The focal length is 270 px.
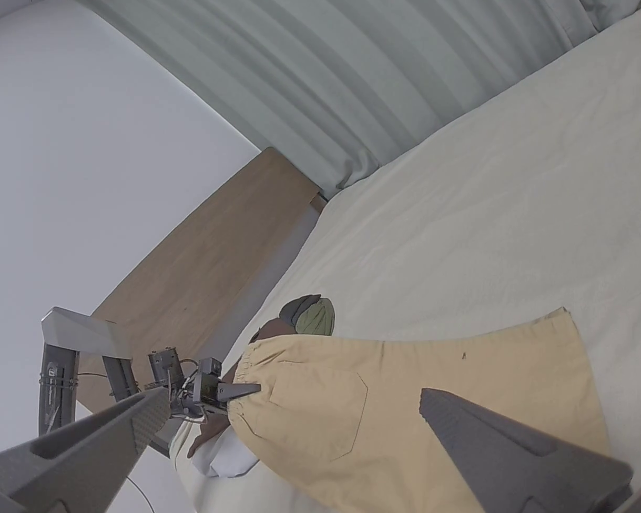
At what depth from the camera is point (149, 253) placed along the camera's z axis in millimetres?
955

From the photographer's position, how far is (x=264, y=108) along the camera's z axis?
4.247 feet

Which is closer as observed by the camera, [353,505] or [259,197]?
[353,505]

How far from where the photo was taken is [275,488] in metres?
0.360

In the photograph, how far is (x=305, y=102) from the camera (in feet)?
4.031

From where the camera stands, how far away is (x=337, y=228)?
1100 millimetres

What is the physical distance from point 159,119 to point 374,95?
1085 mm

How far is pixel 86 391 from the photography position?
0.670 meters

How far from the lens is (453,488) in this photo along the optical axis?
0.660ft

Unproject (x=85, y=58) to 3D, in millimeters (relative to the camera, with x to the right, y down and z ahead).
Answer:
(-1306, -1147, 992)

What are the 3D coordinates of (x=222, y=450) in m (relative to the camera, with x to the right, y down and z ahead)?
(-0.194, 0.399, 0.466)

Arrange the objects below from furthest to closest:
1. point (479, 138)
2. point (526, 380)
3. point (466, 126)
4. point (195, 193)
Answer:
point (195, 193)
point (466, 126)
point (479, 138)
point (526, 380)

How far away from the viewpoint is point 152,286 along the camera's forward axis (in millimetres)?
924

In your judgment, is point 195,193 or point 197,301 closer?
point 197,301

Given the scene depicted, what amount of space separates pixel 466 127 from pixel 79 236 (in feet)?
5.018

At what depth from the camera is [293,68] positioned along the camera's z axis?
1105 millimetres

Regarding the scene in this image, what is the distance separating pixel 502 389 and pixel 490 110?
945 millimetres

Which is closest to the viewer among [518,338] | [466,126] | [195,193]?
[518,338]

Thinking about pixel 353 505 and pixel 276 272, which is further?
pixel 276 272

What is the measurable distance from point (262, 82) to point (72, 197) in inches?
40.59

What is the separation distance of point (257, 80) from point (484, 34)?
101.7 cm

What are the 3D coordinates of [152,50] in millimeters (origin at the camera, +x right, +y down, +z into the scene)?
(-957, -1221, 1182)

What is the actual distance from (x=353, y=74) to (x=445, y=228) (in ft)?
2.838
